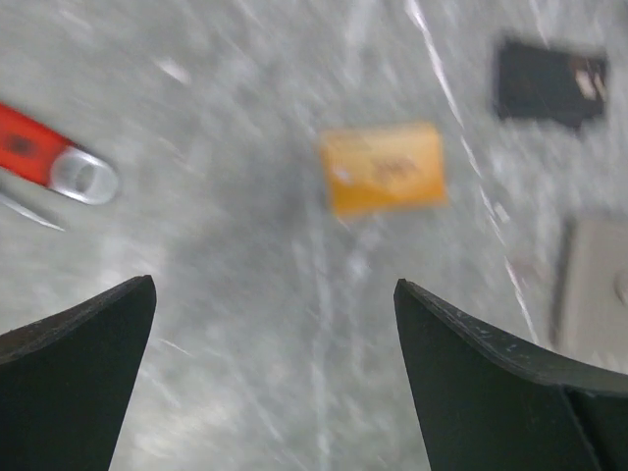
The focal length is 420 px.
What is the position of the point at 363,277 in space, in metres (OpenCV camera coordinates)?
(0.036, 0.030, 0.311)

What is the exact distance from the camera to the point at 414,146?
0.310 meters

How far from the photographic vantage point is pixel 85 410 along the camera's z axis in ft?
0.320

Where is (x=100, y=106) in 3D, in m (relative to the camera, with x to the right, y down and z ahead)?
(-0.140, -0.085, 0.270)

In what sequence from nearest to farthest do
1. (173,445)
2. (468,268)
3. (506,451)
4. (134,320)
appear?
1. (506,451)
2. (134,320)
3. (173,445)
4. (468,268)

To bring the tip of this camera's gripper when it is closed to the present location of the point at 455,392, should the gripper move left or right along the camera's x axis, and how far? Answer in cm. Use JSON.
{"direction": "right", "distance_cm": 4.6}

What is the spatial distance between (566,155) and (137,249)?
332 mm

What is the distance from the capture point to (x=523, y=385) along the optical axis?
6.9 cm

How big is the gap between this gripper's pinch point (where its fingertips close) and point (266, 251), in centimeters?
14.8

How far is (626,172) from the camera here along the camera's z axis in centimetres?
35.5

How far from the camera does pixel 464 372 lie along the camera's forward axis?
0.092 m

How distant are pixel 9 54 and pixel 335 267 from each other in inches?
10.05

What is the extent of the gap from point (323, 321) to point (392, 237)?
7.9 centimetres

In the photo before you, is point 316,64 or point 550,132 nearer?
point 316,64

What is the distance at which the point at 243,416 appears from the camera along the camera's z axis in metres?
0.295

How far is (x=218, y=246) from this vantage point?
0.288m

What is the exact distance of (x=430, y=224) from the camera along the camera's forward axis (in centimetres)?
32.1

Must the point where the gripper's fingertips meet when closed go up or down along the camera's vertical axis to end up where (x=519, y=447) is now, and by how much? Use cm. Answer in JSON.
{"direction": "down", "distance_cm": 1.7}

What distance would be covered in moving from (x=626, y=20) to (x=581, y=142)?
0.106 m

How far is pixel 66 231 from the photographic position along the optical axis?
0.877ft

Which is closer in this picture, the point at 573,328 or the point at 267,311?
the point at 267,311

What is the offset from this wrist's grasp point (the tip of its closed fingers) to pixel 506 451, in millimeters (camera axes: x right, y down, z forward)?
(48, 19, -74)

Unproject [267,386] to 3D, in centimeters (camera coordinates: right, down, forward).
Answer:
(-3.3, 10.7, 29.8)

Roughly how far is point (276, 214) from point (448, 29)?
189mm

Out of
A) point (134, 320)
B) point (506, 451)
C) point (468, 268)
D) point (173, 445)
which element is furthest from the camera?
point (468, 268)

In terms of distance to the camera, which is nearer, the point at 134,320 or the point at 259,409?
the point at 134,320

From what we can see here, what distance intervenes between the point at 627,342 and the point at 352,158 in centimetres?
27.8
